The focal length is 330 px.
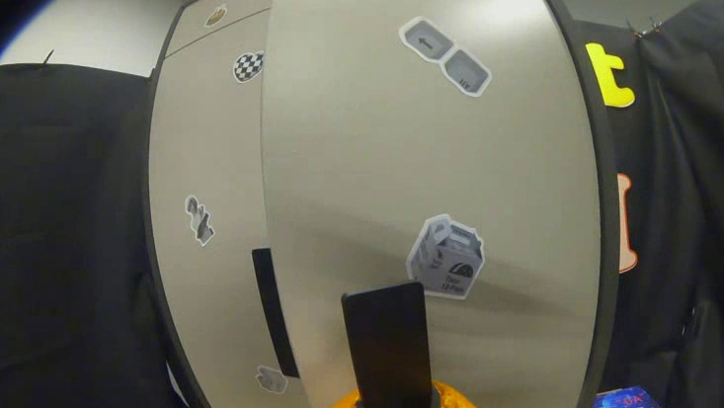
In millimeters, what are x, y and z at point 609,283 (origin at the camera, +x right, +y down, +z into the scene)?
(215, 70, 207)

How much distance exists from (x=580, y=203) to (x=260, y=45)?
0.387 meters

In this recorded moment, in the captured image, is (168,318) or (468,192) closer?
(468,192)

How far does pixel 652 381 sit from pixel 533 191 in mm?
1055

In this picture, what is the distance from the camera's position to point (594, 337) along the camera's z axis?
0.209 meters

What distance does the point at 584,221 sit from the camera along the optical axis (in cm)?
21.5

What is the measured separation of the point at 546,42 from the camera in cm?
22.1

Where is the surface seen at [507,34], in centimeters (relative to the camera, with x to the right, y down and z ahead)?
(11.9, -18.0, 22.6)

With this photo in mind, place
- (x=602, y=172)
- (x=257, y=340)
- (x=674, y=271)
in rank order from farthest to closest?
(x=674, y=271)
(x=257, y=340)
(x=602, y=172)

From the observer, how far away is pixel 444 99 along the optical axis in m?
0.231

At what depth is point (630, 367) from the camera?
61.0 cm

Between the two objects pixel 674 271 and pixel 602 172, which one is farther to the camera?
pixel 674 271

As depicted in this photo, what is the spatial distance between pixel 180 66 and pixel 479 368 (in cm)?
56.8

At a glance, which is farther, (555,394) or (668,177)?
(668,177)

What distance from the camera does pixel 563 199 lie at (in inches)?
8.61

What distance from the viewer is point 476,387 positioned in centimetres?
22.7

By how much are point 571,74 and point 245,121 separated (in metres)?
0.327

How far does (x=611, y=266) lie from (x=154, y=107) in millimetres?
607

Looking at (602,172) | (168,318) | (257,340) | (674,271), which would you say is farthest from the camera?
(674,271)

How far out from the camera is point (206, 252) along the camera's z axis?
0.341 m

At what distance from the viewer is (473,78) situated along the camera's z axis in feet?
0.753

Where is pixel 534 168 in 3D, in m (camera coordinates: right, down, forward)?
(0.133, -0.036, 0.223)

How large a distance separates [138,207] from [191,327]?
837 millimetres
